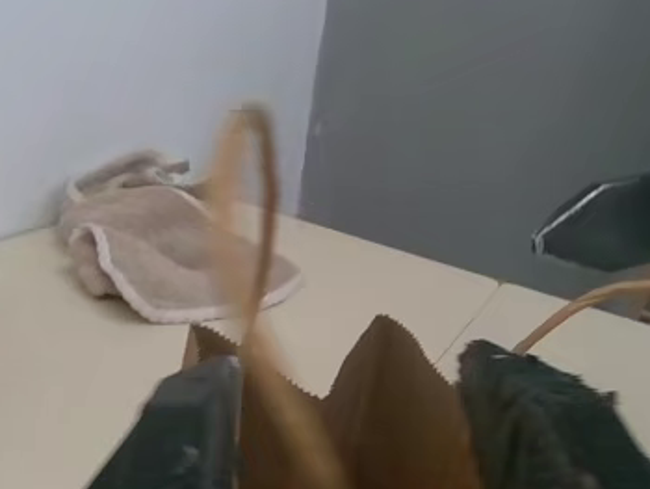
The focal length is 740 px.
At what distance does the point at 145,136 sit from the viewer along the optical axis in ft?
2.625

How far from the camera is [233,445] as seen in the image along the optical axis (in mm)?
77

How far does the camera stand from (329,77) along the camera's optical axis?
3.440ft

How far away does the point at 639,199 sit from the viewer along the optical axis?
0.723 feet

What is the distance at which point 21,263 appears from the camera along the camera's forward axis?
24.84 inches

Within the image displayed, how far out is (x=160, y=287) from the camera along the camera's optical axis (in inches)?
23.07

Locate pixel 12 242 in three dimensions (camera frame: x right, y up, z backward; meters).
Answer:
(-0.286, 0.001, -0.668)

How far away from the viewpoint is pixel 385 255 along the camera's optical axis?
29.76 inches

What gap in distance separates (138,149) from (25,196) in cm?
15.1

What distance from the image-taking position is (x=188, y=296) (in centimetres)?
58.9

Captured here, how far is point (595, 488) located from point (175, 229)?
0.621 m

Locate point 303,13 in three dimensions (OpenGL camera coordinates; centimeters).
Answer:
(-2.9, 29.4, -98.7)

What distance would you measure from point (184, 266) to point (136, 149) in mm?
221

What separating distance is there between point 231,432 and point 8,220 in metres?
0.657

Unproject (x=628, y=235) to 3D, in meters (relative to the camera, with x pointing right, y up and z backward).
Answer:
(0.088, 0.002, -0.220)

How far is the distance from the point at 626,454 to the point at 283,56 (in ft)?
3.099

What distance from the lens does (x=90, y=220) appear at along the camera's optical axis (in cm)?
63.2

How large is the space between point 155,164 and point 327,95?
0.351m
